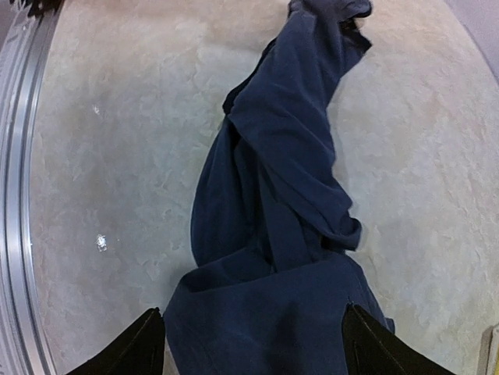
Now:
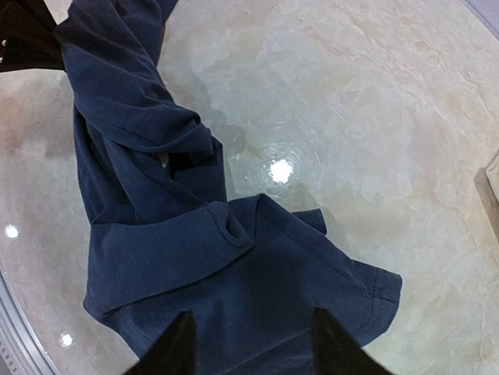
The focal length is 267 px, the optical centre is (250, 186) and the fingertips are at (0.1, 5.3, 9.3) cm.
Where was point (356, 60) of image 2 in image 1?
[458, 212]
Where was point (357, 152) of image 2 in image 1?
[430, 285]
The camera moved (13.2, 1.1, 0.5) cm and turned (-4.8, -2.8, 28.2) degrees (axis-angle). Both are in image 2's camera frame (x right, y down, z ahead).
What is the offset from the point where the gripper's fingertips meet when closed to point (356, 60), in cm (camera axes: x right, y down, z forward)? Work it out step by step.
Same point in image 1: (458, 212)
Lens distortion: too large to triangulate
Depth ≈ 22.2 cm
Right of the camera ≈ 10.2 cm
Down from the camera ≈ -12.0 cm
Offset = (right, down, depth) - fingertips = (10.2, -12.0, 22.2) - (0.1, 5.3, 9.3) = (10.1, -17.3, 12.9) cm
Would the fingertips close on that exact spot? no
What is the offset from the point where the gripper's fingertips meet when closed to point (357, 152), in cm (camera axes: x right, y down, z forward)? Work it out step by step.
Same point in image 1: (430, 285)
Lens distortion: too large to triangulate
Depth ≈ 21.0 cm
Right of the camera ≈ 8.9 cm
Down from the camera ≈ -2.8 cm
Offset = (right, down, depth) - fingertips = (8.9, -2.8, 21.0) - (0.1, 5.3, 9.3) = (8.8, -8.1, 11.7) cm
Would the fingertips close on that exact spot? no
